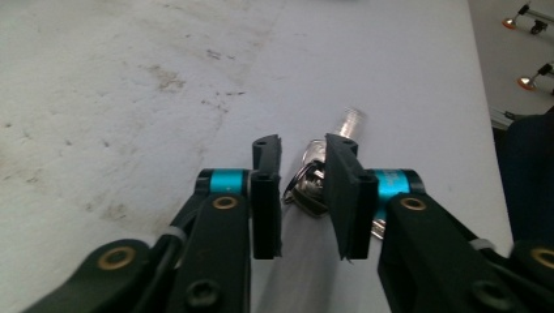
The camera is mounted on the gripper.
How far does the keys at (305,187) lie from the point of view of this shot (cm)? Estimated at 11cm.
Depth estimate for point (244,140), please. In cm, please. About 13cm.
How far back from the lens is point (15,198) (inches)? Depth: 4in.
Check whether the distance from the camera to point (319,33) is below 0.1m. no
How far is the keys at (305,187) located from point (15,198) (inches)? It's about 4in.
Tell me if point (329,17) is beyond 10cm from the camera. yes
